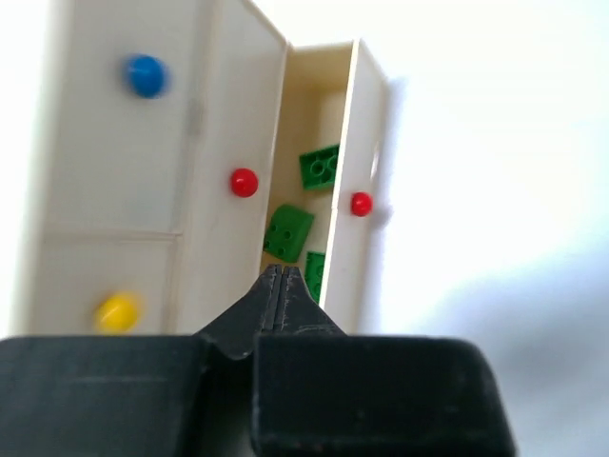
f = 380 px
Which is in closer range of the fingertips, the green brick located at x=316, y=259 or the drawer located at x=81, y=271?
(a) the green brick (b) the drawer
b
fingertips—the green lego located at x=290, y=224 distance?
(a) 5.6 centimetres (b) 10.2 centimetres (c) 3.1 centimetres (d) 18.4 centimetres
d
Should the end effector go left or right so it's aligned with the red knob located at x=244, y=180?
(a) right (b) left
b
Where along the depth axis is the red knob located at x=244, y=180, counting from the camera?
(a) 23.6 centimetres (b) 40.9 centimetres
a
